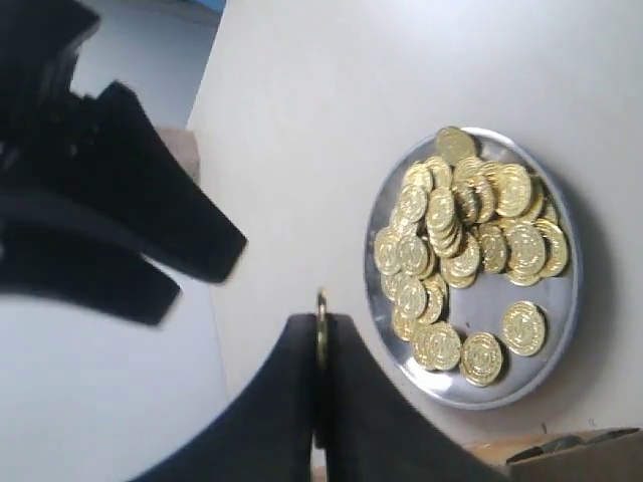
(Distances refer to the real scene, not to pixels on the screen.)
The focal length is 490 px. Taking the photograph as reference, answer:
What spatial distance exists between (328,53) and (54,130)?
0.443 meters

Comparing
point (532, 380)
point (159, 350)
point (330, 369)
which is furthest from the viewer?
point (159, 350)

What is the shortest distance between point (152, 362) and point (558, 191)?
604 mm

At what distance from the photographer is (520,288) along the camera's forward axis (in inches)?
12.86

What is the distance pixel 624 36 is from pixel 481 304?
0.187m

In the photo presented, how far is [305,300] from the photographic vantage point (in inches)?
22.04

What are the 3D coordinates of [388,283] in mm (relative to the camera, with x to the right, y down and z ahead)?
(60, 57, 431)

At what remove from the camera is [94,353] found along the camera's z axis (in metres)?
0.676

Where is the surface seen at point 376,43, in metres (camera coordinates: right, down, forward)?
(0.055, -0.168, 0.477)

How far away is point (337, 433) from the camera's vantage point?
0.076 meters

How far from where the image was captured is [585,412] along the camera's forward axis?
0.286 meters

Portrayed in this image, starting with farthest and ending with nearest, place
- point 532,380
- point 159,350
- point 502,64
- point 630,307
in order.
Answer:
point 159,350 → point 502,64 → point 532,380 → point 630,307

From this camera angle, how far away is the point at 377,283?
1.441 ft

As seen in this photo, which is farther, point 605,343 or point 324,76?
point 324,76

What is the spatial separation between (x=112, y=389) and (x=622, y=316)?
0.609 meters

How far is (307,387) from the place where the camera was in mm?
84

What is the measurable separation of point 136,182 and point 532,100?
26.7cm

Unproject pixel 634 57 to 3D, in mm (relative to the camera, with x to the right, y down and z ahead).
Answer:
(172, -88, 273)

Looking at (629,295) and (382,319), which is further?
(382,319)

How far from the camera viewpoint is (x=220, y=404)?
0.717m

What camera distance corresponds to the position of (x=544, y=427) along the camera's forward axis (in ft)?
1.006

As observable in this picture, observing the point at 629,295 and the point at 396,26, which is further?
the point at 396,26

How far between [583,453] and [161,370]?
1.974 ft
